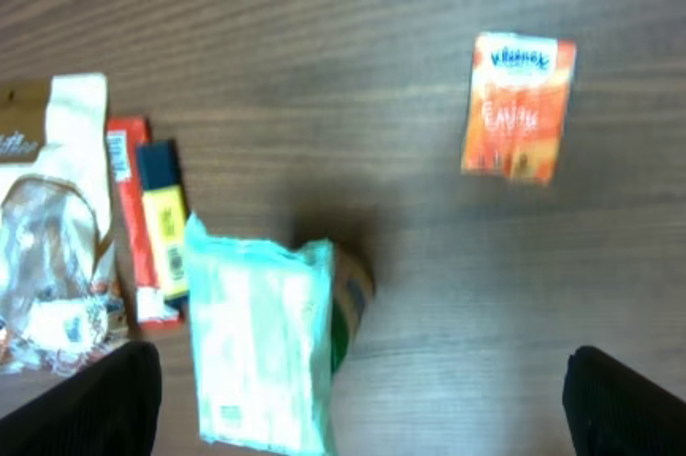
Moving forward 34 centimetres along where it's aimed, does the hand stay short of the orange packet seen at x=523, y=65? Write 1 for yes and 0 for no.
0
To get my fingers lined up with the orange packet, which way and how far do I move sideways?
Laterally, the orange packet lies away from the gripper tips by 8.0 centimetres right.
I'd like to know the vertical offset, gripper frame, from my fingers' line to the orange packet.
The up/down move of the end effector in its own frame that lines it up with the orange packet is 1.6 centimetres up.
